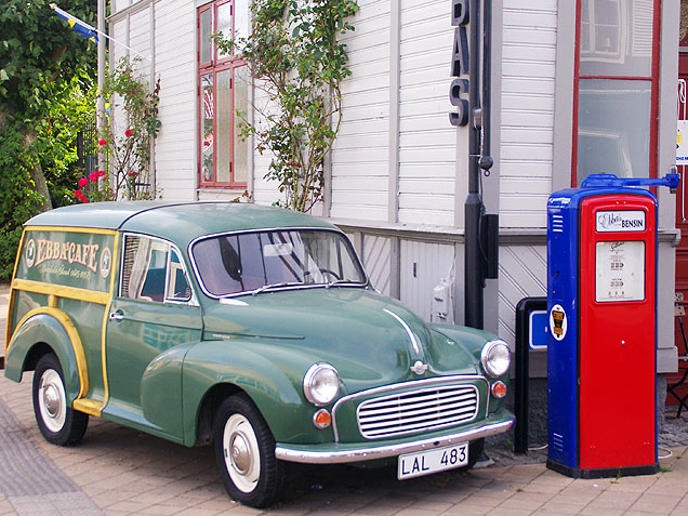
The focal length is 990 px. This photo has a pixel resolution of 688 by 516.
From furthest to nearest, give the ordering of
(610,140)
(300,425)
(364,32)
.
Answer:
(364,32), (610,140), (300,425)

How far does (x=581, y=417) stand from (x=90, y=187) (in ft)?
36.4

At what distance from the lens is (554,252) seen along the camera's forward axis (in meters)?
6.25

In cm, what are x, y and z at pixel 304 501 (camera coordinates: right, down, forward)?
(-23, 144, 584)

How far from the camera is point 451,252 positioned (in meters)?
7.49

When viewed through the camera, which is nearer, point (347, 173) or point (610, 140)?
point (610, 140)

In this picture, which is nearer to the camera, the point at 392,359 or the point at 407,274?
the point at 392,359

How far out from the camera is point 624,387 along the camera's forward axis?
6.20 meters

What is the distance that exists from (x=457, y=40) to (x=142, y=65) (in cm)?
912

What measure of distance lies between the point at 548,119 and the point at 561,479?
2657mm

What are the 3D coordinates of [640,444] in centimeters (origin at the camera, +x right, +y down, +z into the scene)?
(185, 116, 628)

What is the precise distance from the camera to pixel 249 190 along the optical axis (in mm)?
11287

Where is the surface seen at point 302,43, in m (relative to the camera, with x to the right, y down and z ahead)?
(-0.41, -2.10, 9.65)

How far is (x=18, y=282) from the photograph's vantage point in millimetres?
7881

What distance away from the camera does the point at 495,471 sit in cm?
648

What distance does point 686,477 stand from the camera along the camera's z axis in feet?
20.7

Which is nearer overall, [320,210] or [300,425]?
[300,425]

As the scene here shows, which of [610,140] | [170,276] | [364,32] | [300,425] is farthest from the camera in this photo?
[364,32]

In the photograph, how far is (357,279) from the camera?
6847mm

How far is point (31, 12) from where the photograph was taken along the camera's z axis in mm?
17364

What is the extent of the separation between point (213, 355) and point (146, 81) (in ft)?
33.4

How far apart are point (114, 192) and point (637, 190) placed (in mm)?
10977

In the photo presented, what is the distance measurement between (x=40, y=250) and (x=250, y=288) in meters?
2.28
